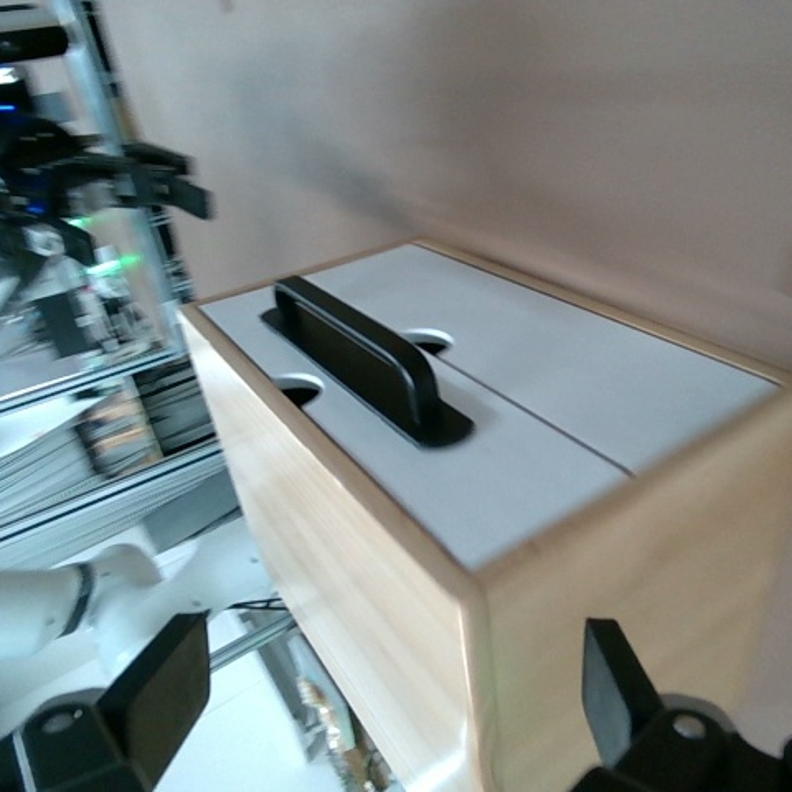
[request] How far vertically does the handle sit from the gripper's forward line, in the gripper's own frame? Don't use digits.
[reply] Up by six centimetres.
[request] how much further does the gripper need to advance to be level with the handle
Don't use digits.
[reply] Sixteen centimetres.
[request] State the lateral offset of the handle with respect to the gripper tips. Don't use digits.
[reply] Left by two centimetres.
